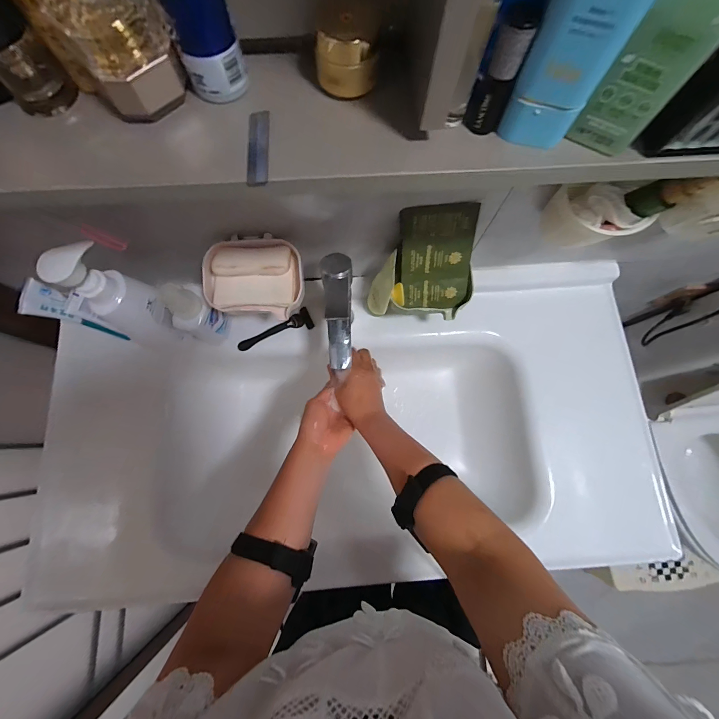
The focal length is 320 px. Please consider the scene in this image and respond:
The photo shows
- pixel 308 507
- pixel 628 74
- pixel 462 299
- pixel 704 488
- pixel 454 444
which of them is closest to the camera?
pixel 628 74

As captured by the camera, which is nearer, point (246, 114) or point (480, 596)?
point (246, 114)

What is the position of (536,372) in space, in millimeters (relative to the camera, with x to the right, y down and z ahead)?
(416, 31, 752)

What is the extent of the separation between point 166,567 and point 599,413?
838 millimetres

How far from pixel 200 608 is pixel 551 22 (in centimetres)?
51.0

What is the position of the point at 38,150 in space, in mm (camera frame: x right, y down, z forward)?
(-224, -146, 223)

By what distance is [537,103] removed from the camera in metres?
0.187

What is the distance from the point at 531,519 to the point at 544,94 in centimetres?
57.4

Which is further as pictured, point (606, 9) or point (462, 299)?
point (462, 299)

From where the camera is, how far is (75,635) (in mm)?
578

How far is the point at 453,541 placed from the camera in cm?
30.5

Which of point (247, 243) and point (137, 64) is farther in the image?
point (247, 243)

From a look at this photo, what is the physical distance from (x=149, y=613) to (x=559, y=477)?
0.999 metres

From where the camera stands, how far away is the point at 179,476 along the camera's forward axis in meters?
0.576

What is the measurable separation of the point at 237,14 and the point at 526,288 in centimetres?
58.8

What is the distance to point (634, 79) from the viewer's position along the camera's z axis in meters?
0.173

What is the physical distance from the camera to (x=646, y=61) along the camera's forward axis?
6.53 inches

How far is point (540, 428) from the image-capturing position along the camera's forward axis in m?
0.748

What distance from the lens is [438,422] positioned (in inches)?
26.22

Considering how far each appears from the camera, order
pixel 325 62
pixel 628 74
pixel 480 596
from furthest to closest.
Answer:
pixel 480 596 → pixel 325 62 → pixel 628 74

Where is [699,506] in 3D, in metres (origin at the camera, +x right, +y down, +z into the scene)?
(1.056, 0.457, 0.993)

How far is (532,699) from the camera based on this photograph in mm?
189

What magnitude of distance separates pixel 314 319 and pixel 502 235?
1.112 feet
